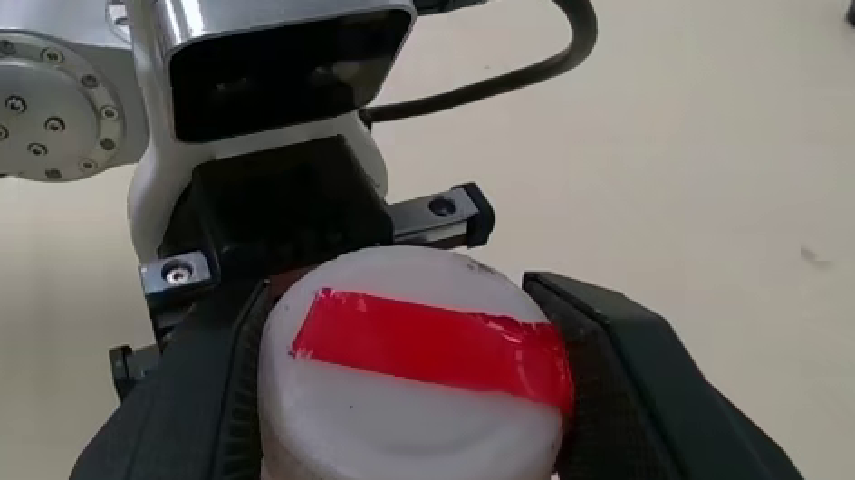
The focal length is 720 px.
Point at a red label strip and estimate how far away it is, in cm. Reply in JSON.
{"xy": [355, 330], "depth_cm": 8.4}
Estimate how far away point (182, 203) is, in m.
0.157
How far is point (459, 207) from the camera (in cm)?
15.5
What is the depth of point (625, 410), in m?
0.070
